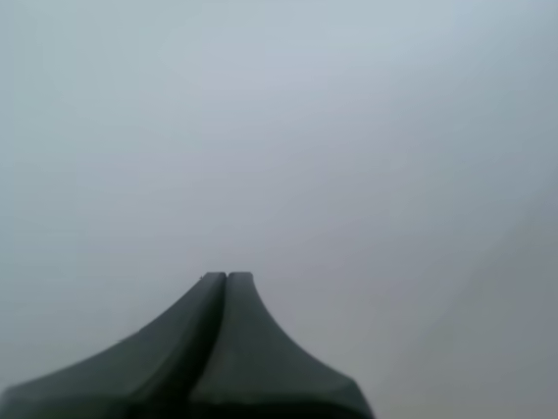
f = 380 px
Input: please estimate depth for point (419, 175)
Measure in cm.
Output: 46.8
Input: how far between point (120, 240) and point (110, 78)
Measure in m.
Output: 0.196
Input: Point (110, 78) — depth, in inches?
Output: 17.6
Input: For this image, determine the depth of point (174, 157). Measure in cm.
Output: 45.6
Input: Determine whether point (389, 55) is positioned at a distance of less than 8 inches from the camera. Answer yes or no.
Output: no
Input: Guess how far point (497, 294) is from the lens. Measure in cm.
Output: 49.1
